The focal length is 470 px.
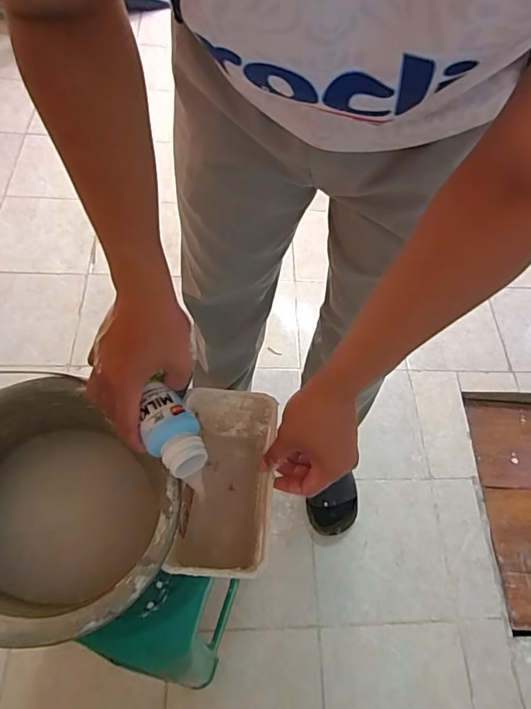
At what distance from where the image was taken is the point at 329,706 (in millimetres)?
906

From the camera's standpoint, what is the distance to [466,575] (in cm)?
103.2

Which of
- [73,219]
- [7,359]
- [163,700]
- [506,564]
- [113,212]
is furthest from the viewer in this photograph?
[73,219]

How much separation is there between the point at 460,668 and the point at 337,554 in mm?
316

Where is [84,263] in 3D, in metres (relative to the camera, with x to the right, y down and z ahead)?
(-0.542, -0.274, 1.441)

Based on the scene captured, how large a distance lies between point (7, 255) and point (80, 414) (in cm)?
112.1

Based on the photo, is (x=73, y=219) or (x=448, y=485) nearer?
(x=448, y=485)

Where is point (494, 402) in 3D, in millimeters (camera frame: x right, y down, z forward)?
(630, 133, 1282)

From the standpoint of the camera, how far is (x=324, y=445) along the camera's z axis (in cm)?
44.6

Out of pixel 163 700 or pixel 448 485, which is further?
pixel 448 485

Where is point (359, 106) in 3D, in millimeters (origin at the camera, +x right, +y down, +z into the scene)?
(60, -158, 301)

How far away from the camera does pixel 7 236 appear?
1.504 m

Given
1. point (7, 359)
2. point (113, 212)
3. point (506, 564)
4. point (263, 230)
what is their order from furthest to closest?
point (7, 359) > point (506, 564) > point (263, 230) > point (113, 212)

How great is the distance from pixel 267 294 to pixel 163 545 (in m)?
0.535

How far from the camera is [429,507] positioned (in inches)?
43.40

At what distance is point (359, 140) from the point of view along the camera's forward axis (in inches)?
18.57

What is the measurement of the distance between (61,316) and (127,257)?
3.343 ft

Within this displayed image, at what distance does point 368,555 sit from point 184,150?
0.898 m

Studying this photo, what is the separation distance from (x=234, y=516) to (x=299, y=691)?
546mm

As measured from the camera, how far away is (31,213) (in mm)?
1564

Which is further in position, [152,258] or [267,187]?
[267,187]

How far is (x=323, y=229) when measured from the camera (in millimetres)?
1522

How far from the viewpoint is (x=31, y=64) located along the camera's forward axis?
36.6cm
